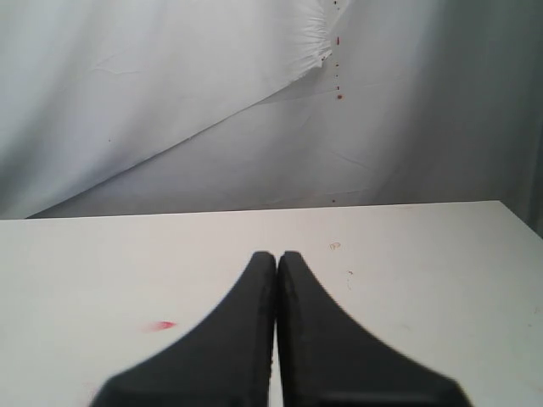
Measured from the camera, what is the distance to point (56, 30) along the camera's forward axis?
2.899 feet

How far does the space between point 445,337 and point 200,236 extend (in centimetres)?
36.9

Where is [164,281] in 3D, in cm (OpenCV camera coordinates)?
(-13.7, 12.2, 54.0)

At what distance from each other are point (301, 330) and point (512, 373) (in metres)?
0.389

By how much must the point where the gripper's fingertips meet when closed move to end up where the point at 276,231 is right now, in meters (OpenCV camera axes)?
(0.007, 0.037, 0.526)

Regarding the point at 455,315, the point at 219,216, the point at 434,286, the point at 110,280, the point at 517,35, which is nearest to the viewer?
the point at 455,315

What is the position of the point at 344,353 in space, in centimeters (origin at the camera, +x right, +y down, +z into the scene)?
(1.2, 2.6, 6.6)

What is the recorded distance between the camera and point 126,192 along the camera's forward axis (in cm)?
103.5

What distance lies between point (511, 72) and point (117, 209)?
37.53 inches

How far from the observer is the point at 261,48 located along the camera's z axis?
0.887 metres

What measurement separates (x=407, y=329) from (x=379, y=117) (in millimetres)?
595

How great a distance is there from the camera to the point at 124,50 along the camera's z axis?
0.896 m

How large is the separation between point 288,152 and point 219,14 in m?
0.329

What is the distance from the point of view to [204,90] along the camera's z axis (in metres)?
0.923

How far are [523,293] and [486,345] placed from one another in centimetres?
10.7

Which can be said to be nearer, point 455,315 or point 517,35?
point 455,315

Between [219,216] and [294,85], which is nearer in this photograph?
[219,216]

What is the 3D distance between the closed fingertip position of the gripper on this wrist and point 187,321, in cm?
37.3

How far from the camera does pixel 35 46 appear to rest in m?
0.896

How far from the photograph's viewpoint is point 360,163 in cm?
97.6

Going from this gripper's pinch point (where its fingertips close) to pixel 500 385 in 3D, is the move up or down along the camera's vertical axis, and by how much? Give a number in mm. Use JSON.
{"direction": "down", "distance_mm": 137}

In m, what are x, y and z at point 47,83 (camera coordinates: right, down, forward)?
(-0.491, -0.226, 0.926)

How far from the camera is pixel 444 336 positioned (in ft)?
1.374

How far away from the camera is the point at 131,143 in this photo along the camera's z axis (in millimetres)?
978

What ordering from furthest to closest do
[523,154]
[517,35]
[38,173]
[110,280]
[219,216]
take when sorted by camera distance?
[38,173], [523,154], [517,35], [219,216], [110,280]

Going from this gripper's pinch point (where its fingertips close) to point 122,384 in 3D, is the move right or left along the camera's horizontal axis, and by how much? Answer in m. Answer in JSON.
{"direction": "left", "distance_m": 0.020}

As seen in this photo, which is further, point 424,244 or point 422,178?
point 422,178
